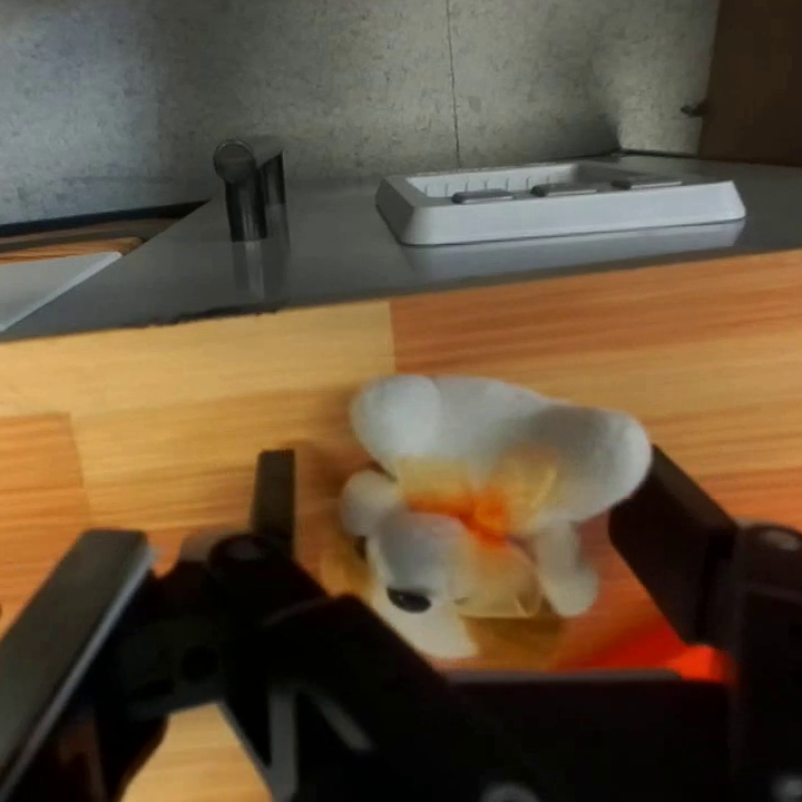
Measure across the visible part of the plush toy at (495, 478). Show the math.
Physical size ≈ 4.3 cm
Edges: (481, 618), (506, 383)
Apparent size = sqrt((506 - 481)^2 + (618 - 383)^2) = 236 px
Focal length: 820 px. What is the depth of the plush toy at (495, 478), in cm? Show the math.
Distance = focal length * physical size / apparent size = 820 * 4.3 / 236 = 14.9 cm
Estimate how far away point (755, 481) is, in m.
0.176
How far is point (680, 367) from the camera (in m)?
0.169
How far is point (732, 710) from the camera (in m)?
0.083
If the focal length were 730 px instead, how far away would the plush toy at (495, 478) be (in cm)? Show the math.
Distance = focal length * physical size / apparent size = 730 * 4.3 / 236 = 13.3 cm
